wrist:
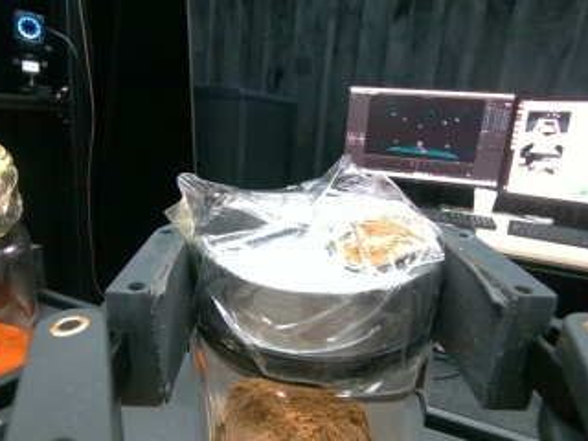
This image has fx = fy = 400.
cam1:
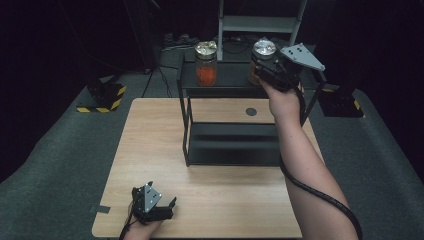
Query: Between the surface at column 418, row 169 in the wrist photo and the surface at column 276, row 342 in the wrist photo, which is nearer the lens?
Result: That's the surface at column 276, row 342 in the wrist photo.
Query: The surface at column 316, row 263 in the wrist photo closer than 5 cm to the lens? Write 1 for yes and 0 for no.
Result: 0
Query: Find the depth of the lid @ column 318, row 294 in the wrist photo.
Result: The depth is 7.1 cm.
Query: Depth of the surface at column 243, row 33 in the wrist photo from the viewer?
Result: Estimated at 209.9 cm.
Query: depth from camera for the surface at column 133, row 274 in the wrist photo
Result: Its depth is about 7.3 cm.
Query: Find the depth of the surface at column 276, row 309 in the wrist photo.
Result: About 7.2 cm from the camera.
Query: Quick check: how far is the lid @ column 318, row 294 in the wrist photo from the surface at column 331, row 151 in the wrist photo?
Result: About 203.6 cm apart.
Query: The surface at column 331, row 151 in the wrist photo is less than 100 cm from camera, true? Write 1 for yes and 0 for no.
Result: 0
